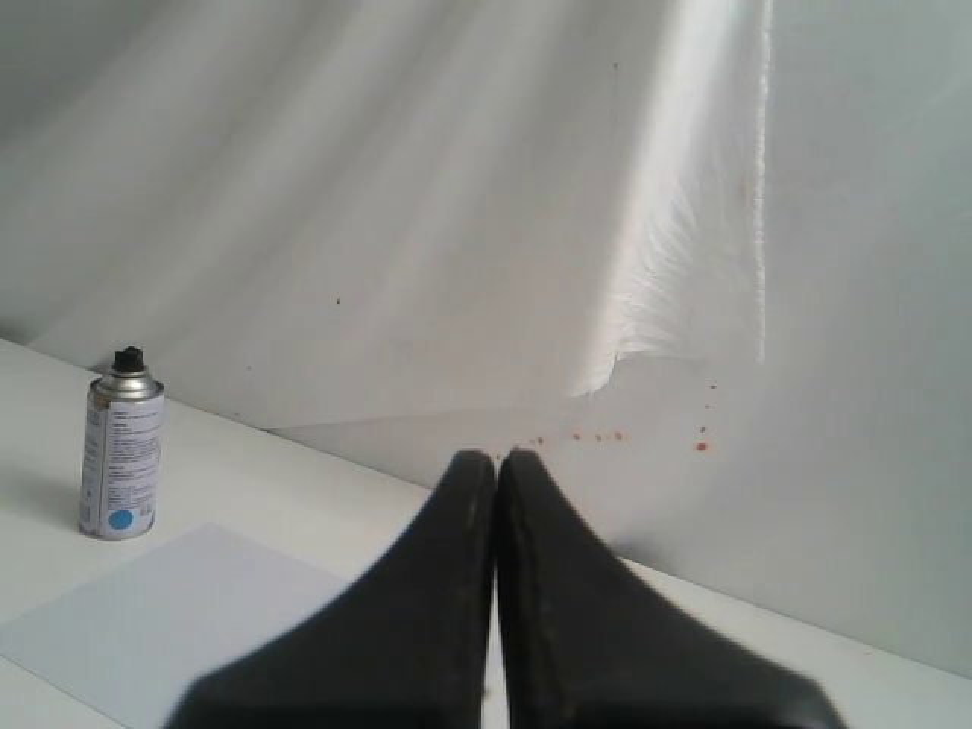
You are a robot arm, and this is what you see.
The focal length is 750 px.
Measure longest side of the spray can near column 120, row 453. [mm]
About 169 millimetres.
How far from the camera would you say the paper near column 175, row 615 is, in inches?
About 22.6 inches.
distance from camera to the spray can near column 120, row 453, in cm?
About 63.6 centimetres.
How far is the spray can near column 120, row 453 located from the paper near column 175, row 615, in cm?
About 14.8 centimetres.
